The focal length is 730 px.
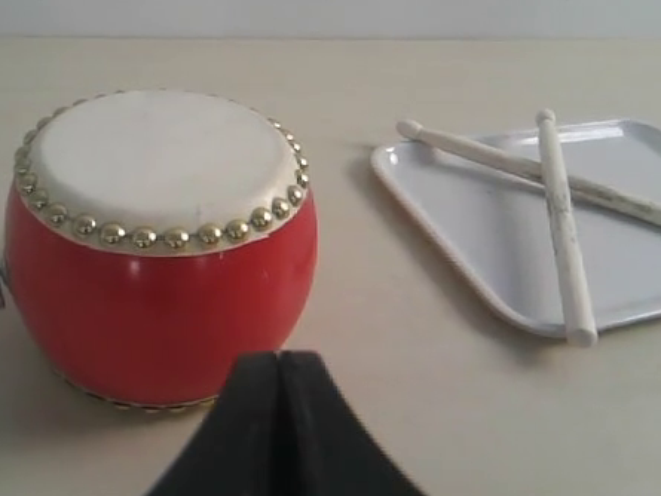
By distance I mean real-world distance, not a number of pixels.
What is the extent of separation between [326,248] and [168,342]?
0.17 meters

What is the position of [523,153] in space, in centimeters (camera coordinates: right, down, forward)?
(14.2, -7.0, 55.2)

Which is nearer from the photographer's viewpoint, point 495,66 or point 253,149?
point 253,149

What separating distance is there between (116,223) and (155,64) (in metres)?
0.37

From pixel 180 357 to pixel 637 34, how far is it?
0.67m

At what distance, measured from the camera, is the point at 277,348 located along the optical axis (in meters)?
0.33

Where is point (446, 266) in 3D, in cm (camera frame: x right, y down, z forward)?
(6.8, 1.1, 43.8)

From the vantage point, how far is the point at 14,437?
305 mm

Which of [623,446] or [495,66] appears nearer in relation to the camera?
[623,446]

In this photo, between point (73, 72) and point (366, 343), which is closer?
point (366, 343)

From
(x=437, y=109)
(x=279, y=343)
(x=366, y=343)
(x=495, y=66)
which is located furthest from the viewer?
(x=495, y=66)

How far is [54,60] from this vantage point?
57.9 centimetres

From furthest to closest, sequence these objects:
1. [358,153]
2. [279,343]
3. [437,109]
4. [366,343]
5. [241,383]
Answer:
[437,109] > [358,153] > [366,343] > [279,343] > [241,383]

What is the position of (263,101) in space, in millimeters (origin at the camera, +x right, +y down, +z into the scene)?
(-53, -116, 571)

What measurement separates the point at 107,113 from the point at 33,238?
0.07 m

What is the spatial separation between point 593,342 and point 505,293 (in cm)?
6.1

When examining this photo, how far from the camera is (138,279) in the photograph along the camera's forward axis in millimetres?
269

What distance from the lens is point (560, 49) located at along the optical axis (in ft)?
2.41

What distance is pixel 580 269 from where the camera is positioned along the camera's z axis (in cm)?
41.0

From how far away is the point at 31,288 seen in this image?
0.29 m

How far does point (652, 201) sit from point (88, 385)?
0.37 m

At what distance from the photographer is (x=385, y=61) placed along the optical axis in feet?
2.18

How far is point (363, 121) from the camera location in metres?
0.57
